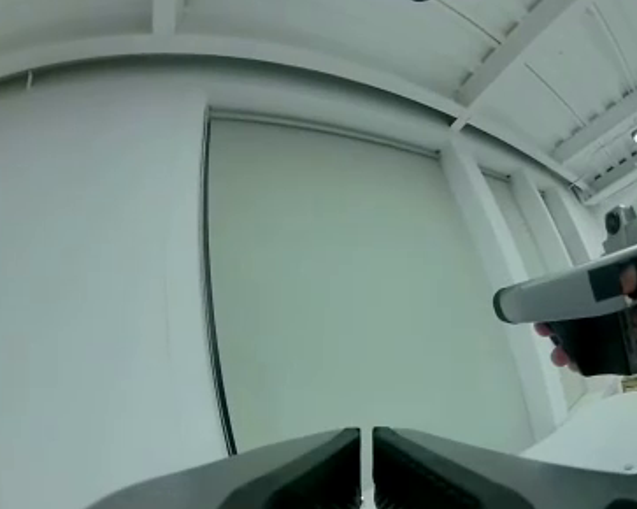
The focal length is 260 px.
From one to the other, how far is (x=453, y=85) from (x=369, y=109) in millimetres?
825

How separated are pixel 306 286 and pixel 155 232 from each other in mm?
567

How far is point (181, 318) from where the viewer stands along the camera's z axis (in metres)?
0.72

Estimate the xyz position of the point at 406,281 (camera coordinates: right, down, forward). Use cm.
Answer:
(42.3, 12.5, 122.9)

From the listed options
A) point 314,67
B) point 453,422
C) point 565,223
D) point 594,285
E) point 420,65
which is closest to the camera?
point 594,285

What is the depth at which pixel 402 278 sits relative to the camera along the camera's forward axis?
1.23 metres

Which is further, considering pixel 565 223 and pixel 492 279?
pixel 565 223

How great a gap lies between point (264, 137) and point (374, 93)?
0.84m

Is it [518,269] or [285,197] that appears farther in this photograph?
[518,269]

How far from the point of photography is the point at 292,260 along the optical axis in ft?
3.59

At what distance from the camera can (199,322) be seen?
2.389ft

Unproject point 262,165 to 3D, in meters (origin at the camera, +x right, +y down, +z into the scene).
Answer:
(-0.274, -0.429, 1.294)

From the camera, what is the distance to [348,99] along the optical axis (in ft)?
5.01

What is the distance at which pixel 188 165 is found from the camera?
38.22 inches

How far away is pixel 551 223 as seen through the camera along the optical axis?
190.6cm

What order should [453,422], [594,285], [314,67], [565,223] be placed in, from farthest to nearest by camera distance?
[565,223]
[314,67]
[453,422]
[594,285]

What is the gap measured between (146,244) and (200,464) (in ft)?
2.13

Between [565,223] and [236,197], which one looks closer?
[236,197]

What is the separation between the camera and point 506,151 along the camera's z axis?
219.2 centimetres

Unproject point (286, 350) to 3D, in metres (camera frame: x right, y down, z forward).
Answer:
(-0.120, 0.337, 0.909)

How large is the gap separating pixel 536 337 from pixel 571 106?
96.38 inches

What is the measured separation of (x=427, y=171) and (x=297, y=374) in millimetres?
1599

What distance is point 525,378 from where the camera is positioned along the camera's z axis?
3.773 feet
